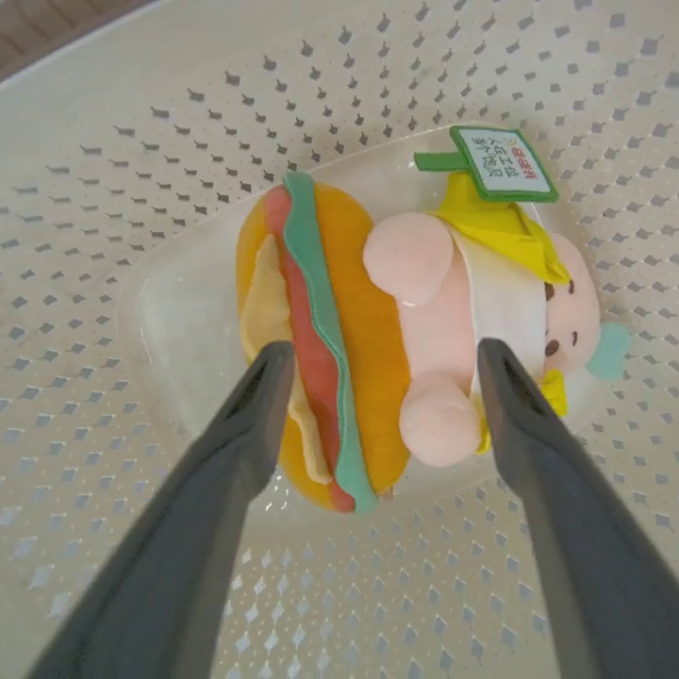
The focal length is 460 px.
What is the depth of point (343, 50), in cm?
14.8
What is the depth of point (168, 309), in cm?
25.7
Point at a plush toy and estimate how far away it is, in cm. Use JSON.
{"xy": [401, 339], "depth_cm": 18.1}
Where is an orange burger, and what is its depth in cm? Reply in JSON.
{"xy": [345, 321], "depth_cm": 17.4}
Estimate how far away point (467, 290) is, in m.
0.180
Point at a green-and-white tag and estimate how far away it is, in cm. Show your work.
Pixel: (504, 162)
Edge pixels: (414, 158), (544, 168)
Size in the image = √((544 − 414)² + (168 − 158)²) = 130 px
Physical size ≈ 5.9 cm
Distance from the camera = focal length × physical size ÷ size in the image = 460 × 5.9 ÷ 130 = 20.9 cm
